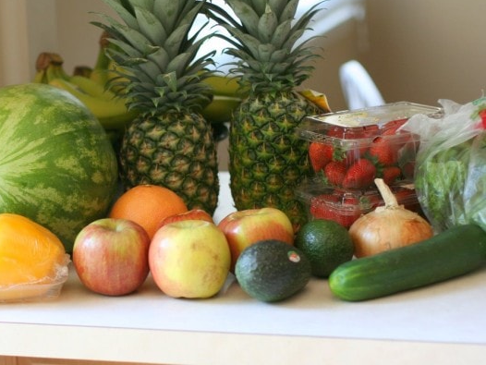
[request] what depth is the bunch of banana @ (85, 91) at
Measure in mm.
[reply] 1432 millimeters
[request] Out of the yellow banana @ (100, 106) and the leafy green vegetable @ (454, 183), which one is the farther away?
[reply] the yellow banana
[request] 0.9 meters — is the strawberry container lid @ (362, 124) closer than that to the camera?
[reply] no
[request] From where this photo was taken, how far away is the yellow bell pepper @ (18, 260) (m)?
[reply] 1.026 meters
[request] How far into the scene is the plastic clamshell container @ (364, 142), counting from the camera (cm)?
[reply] 113.8 centimeters
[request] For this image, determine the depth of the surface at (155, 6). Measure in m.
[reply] 1.189 meters
